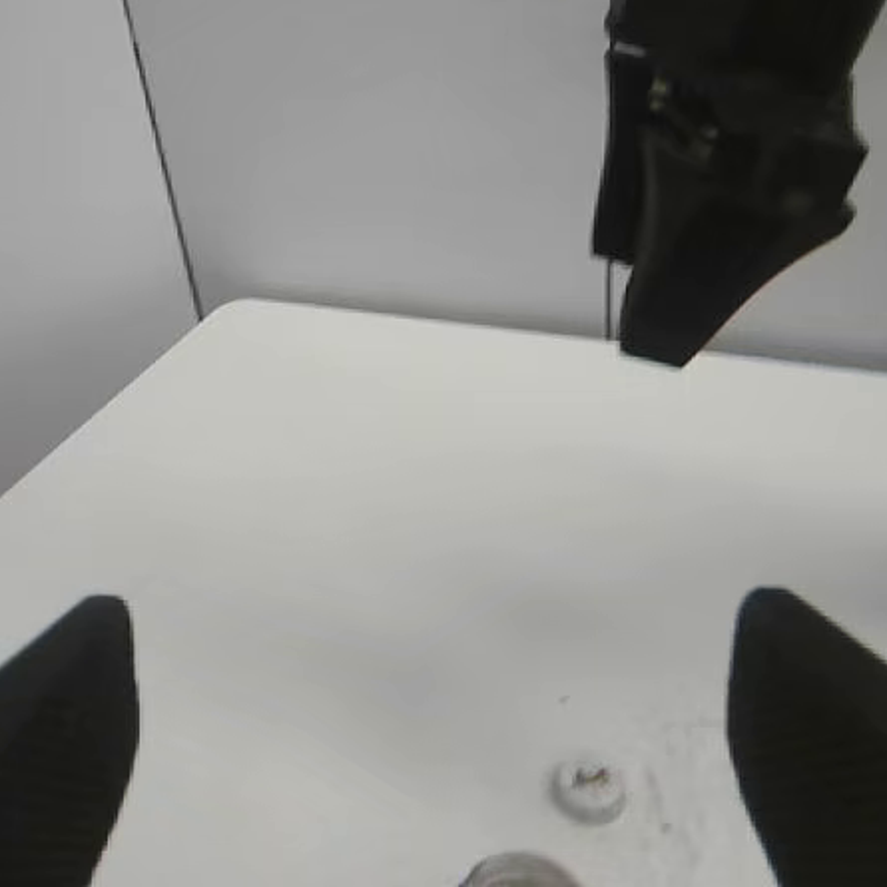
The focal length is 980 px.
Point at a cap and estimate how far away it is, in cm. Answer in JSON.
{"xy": [585, 788], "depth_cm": 43.9}
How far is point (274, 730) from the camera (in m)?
0.488
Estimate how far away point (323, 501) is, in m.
0.638
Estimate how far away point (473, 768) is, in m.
0.459
